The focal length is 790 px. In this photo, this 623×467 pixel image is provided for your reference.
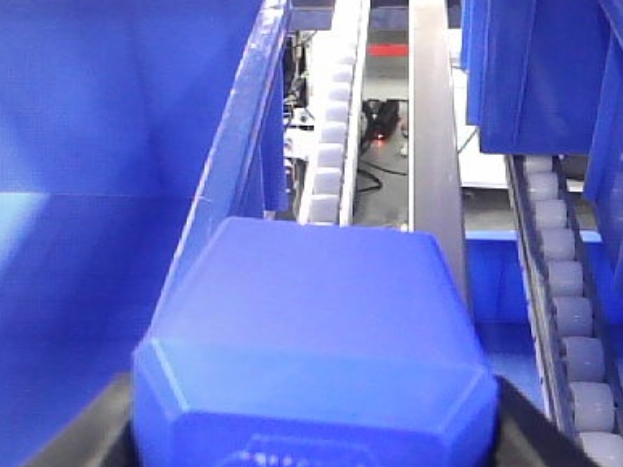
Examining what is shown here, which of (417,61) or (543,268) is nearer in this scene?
(543,268)

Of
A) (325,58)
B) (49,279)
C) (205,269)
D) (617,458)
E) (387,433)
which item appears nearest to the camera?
(387,433)

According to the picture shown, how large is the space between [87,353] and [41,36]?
0.726 feet

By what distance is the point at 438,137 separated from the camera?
64.1 centimetres

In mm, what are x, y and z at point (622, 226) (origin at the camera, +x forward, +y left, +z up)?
(515, -200, 5)

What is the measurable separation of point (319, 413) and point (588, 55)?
1.790 feet

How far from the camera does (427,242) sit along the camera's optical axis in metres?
0.134

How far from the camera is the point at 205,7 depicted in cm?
52.4

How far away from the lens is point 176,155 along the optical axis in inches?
23.44

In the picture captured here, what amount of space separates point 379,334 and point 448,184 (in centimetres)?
50.2

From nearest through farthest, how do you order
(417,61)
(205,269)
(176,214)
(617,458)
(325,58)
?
(205,269), (617,458), (176,214), (417,61), (325,58)

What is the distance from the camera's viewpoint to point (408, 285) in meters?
0.111

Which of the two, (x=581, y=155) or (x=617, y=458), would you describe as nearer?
(x=617, y=458)

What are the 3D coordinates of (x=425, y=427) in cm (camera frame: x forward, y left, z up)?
(8.4, -1.2, -2.1)

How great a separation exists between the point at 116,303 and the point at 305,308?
44.6 centimetres

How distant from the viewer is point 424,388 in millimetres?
89

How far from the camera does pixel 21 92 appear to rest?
1.890ft

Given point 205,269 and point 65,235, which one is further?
point 65,235

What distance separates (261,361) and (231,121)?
0.313 m

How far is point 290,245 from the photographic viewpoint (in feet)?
0.408

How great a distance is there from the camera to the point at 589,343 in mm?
494

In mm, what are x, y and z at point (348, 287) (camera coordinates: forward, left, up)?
(109, -5, -7)
